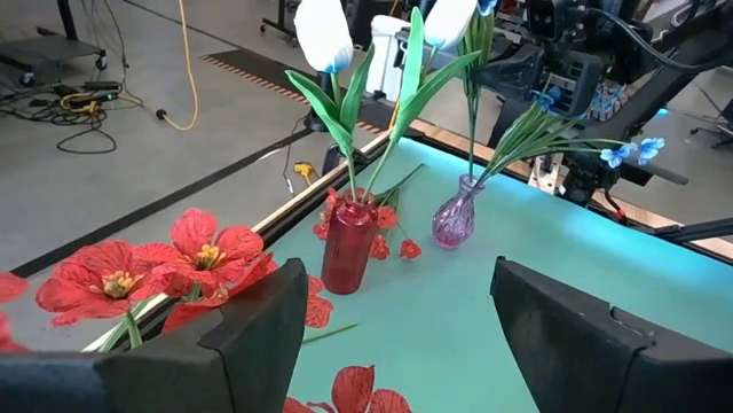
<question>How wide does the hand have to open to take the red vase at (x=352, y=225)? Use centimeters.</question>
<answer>~4.7 centimeters.</answer>
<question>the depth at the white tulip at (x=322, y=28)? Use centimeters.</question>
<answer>~22.2 centimeters.</answer>
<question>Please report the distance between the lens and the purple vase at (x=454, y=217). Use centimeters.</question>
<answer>~52.7 centimeters.</answer>
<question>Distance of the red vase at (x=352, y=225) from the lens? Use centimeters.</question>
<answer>~39.2 centimeters.</answer>
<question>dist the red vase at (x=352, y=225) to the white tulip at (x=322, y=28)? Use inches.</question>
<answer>~8.3 inches.</answer>
